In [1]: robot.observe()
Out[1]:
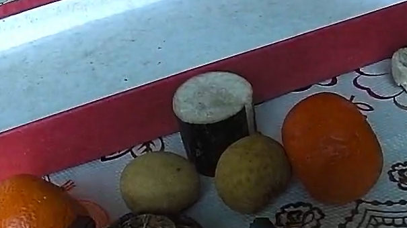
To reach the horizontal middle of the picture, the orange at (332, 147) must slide left.
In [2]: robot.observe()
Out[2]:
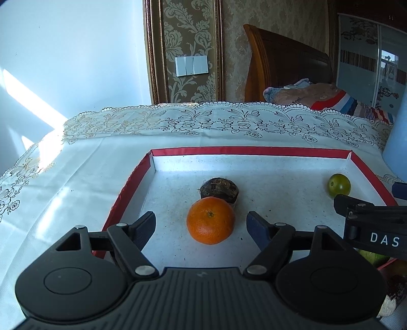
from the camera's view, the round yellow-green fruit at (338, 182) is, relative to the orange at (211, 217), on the right.
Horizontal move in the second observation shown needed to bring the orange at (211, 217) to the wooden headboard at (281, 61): right.
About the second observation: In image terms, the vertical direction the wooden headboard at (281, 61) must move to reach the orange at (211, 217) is down.
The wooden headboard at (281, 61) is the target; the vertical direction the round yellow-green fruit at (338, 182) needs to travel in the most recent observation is up.
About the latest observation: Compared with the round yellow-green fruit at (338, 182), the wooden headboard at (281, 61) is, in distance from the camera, farther.
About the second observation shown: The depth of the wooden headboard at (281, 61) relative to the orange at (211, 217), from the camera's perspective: farther.
